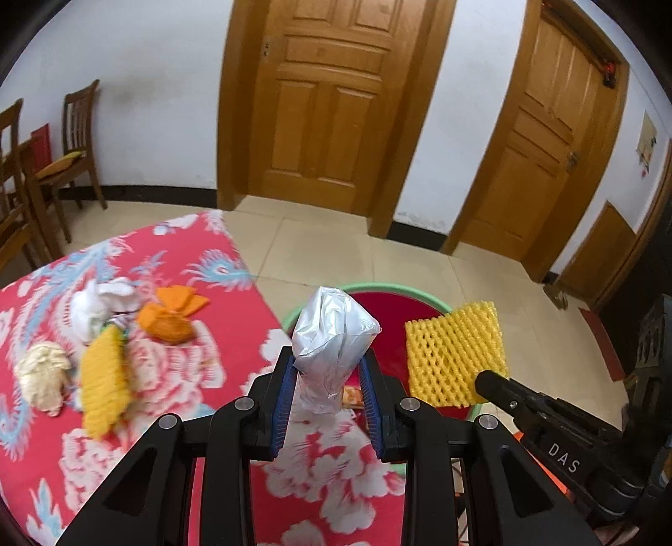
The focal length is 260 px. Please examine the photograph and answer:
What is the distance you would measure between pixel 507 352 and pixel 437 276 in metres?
0.542

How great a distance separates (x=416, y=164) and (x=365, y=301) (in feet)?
3.452

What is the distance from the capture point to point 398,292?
346 millimetres

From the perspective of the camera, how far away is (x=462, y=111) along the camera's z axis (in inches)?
34.82

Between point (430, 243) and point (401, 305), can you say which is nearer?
point (401, 305)

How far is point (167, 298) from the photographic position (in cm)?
21.8

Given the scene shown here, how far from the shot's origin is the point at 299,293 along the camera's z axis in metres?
1.035

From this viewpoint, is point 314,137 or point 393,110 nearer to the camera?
point 393,110

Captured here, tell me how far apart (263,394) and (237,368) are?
0.135 m

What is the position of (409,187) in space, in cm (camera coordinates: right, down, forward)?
(40.5, -51.0, 120.6)

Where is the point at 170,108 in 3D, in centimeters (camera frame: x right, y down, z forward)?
(-84.8, -94.9, 93.6)

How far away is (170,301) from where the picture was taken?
0.708 ft

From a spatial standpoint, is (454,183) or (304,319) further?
(454,183)

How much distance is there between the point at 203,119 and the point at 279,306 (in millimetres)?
1038

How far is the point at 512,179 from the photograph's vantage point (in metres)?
1.225

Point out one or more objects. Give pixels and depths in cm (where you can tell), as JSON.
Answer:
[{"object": "crumpled silver foil wrapper", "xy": [332, 336], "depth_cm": 10.4}, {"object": "red floral tablecloth", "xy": [177, 260], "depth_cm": 27.6}, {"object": "bin", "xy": [391, 313], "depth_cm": 36.5}, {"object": "cream wad", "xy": [44, 374]}]

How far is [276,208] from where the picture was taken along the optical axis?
1.464m

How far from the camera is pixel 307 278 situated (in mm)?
1104
